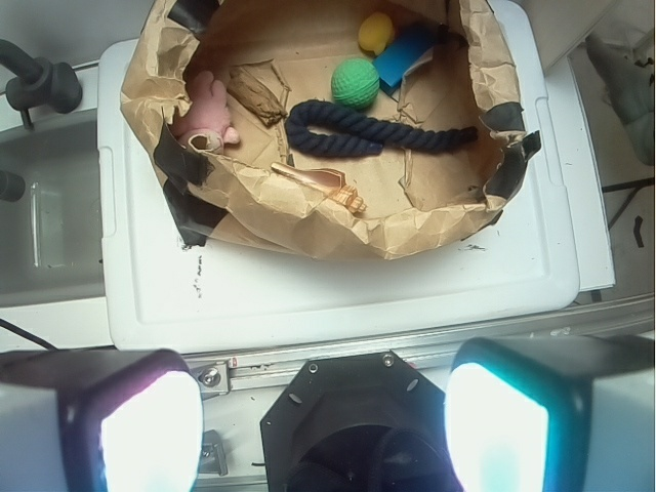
Q: What's the depth of pixel (411, 159) in this frame (cm)? Answer in a sentence.
A: The estimated depth of pixel (411, 159) from the camera is 28.8 cm.
Q: Camera-to-pixel (50, 89) range (cm)? Answer in a sentence.
A: The camera is separated from pixel (50, 89) by 31.6 cm.
Q: For this image, determine the depth of pixel (350, 347). In cm, please. Answer in a sentence.
A: The range from the camera to pixel (350, 347) is 29.1 cm.
Q: Quick one: depth of pixel (570, 203) (cm)? Answer in a sentence.
A: From the viewpoint of this photo, pixel (570, 203) is 29.6 cm away.
Q: What's the range from the camera to pixel (382, 209) (cm)? Answer in a sentence.
A: The range from the camera to pixel (382, 209) is 28.8 cm.
Q: Please tell me the depth of pixel (431, 55) as seen from the camera. In cm, please. Answer in a sentence.
A: Measured from the camera, pixel (431, 55) is 28.0 cm away.
Q: distance from camera to pixel (563, 74) (cm)? Answer in a sentence.
A: By my estimate, pixel (563, 74) is 30.2 cm from the camera.
